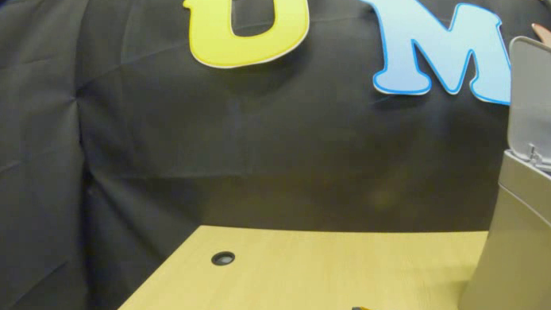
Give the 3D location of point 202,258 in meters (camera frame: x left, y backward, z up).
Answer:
(0.173, -0.519, -0.261)

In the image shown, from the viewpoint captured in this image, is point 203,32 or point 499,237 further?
point 203,32

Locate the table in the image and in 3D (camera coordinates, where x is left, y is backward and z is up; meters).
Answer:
[294,277], at (-0.035, -0.434, -0.265)

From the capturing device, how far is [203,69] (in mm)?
573

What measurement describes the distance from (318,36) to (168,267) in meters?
0.667

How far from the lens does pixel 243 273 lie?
45.7cm

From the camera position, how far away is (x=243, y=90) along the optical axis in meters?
0.557

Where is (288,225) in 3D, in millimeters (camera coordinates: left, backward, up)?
(-31, -587, -190)

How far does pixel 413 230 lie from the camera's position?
520 millimetres

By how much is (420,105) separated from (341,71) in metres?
0.181

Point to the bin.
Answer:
(539, 261)

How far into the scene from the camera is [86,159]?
725mm

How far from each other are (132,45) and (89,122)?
1.068 ft

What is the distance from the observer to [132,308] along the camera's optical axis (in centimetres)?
34.3

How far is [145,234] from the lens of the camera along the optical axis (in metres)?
0.701

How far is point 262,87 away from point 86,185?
70.0cm

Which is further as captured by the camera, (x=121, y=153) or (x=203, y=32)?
(x=121, y=153)

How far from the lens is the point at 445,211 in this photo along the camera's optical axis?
0.479 meters

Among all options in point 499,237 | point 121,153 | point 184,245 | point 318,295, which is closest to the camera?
point 499,237
